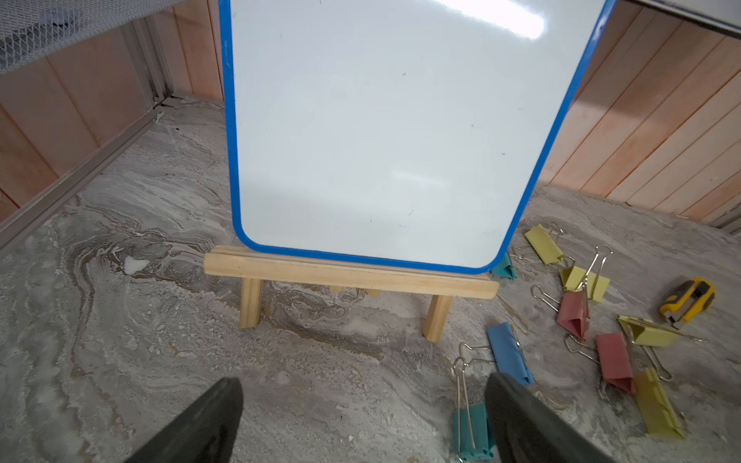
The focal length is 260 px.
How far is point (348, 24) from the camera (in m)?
0.138
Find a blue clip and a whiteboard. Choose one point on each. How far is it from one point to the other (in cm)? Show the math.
Blue clip: pixel (505, 348), depth ≈ 26.0 cm
Whiteboard: pixel (397, 107), depth ≈ 15.8 cm
Gap in the image plane ≈ 21.6 cm
Depth gap = 26.0 − 15.8 = 10.2 cm
Distance = √(gap in the image plane² + depth gap²) = √(21.6² + 10.2²) = 23.9 cm
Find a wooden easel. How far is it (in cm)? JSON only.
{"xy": [230, 261], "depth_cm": 17.9}
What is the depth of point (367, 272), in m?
0.192
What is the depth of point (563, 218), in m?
0.433
